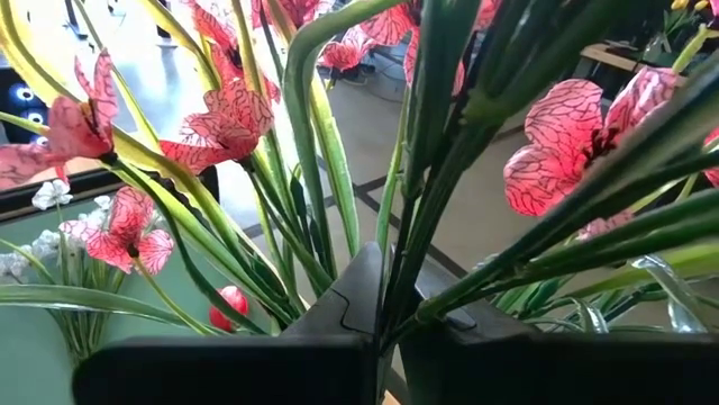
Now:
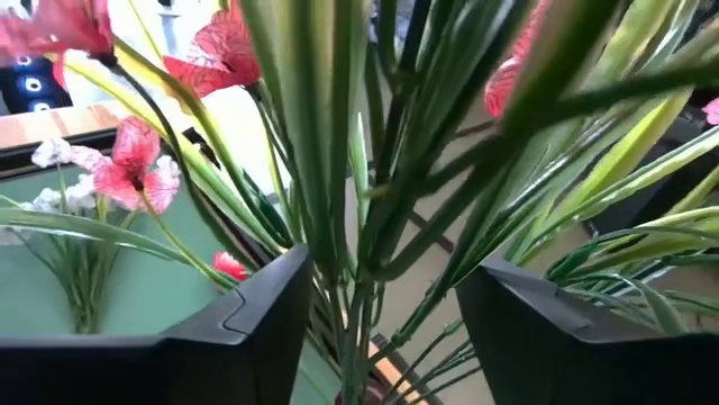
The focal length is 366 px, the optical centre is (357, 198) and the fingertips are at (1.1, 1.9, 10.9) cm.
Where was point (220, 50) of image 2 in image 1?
[214, 131]
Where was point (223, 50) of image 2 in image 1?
[216, 131]
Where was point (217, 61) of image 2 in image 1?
[211, 141]
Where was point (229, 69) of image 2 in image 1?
[223, 146]
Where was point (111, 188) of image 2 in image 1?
[106, 255]
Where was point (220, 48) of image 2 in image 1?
[214, 130]
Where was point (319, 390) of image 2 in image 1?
out of view
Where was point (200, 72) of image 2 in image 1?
[195, 152]
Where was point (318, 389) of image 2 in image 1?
out of view
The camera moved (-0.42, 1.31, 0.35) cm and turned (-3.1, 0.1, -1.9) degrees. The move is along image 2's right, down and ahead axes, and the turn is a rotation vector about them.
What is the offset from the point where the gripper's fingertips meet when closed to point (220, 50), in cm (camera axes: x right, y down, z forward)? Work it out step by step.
Same point in image 1: (214, 131)
Lens distortion: small
With the camera's turn undone = (214, 131) rotated by (3.1, -0.1, 1.9) degrees = (214, 105)
Parallax in y = 105 − 50 = 55 px
Pixels from centre = 105 − 198 = -93 px
Depth = (focal length × move down − pixels from centre × move ahead) ÷ parallax = (366 × 1.31 − (-93) × 0.35) ÷ 55 = (479.46 − (-32.55)) ÷ 55 = 512.01 ÷ 55 = 9.3 cm
Right of the camera = (x − centre x) × depth ÷ focal length = (220 − 357) × 9.3 ÷ 366 = -3.5 cm
Down from the camera = (y − centre y) × depth ÷ focal length = (50 − 198) × 9.3 ÷ 366 = -3.8 cm
Offset = (right, down, depth) − fingertips = (-3.5, -3.8, 9.3) − (1.1, 1.9, 10.9) = (-4.6, -5.7, -1.6) cm
Is that point where the fingertips would close? no
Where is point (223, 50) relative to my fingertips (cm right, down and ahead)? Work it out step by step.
Same point in image 1: (216, 131)
Lens distortion: small
With the camera's turn undone = (216, 131) rotated by (3.1, -0.1, 1.9) degrees = (216, 106)
Parallax in y = 106 − 50 = 56 px
Pixels from centre = 106 − 198 = -92 px
Depth = (focal length × move down − pixels from centre × move ahead) ÷ parallax = (366 × 1.31 − (-92) × 0.35) ÷ 56 = (479.46 − (-32.2)) ÷ 56 = 511.66 ÷ 56 = 9.1 cm
Right of the camera = (x − centre x) × depth ÷ focal length = (223 − 357) × 9.1 ÷ 366 = -3.3 cm
Down from the camera = (y − centre y) × depth ÷ focal length = (50 − 198) × 9.1 ÷ 366 = -3.7 cm
Offset = (right, down, depth) − fingertips = (-3.3, -3.7, 9.1) − (1.1, 1.9, 10.9) = (-4.4, -5.6, -1.8) cm
Is that point where the fingertips would close? no
